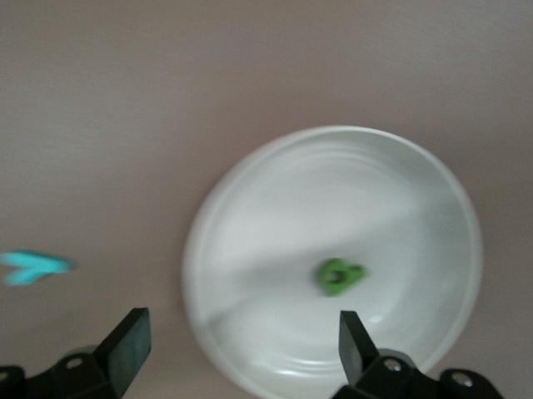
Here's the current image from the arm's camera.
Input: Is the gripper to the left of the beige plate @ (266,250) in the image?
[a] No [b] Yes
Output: [b] Yes
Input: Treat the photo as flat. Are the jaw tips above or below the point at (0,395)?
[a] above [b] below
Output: [a] above
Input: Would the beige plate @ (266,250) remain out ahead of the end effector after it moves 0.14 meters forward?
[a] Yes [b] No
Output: [b] No
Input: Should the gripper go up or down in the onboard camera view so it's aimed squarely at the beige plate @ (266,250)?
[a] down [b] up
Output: [b] up
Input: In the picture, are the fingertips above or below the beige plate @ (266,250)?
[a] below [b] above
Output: [a] below
